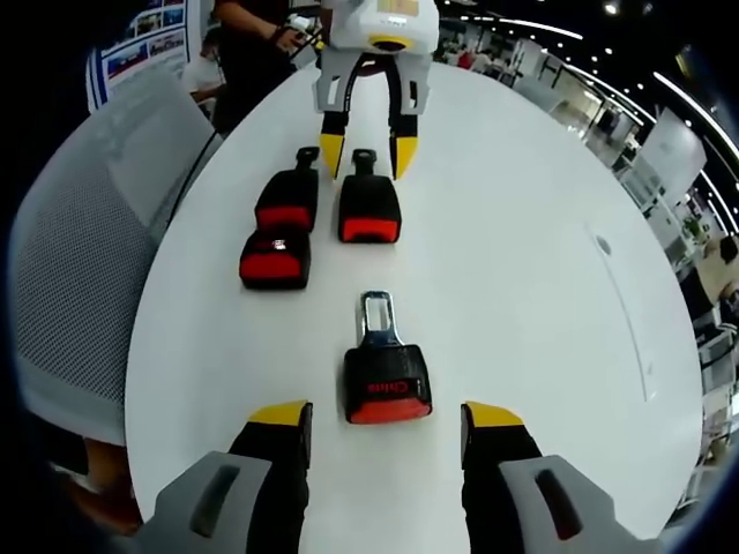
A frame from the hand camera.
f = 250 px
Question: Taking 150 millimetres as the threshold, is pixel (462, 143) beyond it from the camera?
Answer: yes

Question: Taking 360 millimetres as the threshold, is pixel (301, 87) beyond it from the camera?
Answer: yes

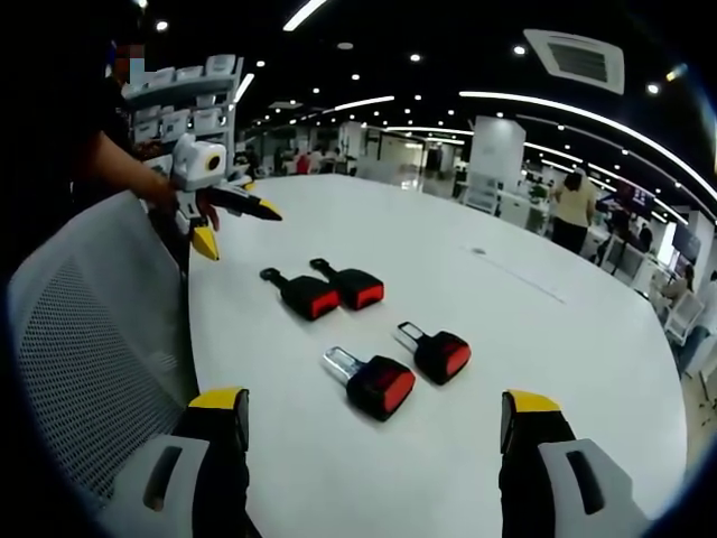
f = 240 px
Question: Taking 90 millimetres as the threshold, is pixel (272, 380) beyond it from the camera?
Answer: yes

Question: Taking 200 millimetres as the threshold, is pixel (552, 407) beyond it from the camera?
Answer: no

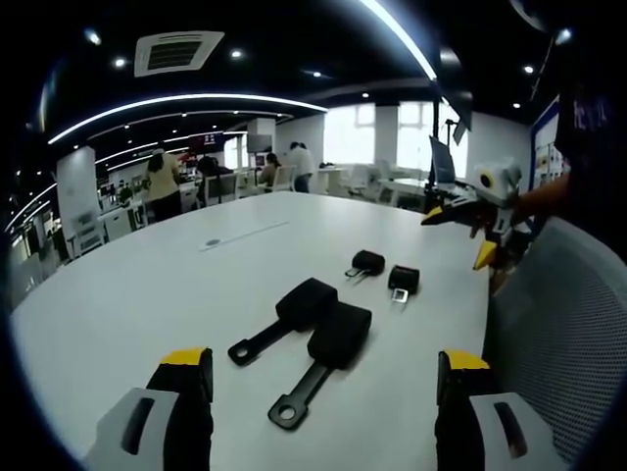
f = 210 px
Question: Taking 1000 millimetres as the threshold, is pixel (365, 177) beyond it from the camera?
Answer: yes

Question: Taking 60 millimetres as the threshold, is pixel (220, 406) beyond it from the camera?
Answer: yes

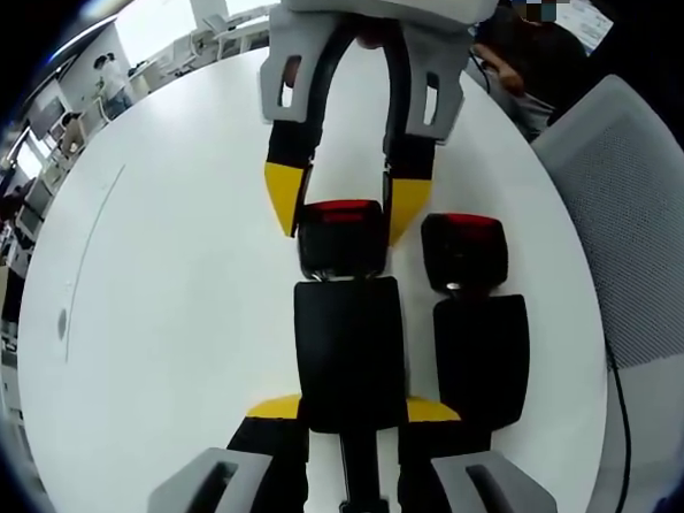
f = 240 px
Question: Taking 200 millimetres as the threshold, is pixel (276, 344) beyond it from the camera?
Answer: no

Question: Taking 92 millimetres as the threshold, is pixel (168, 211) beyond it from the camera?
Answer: yes

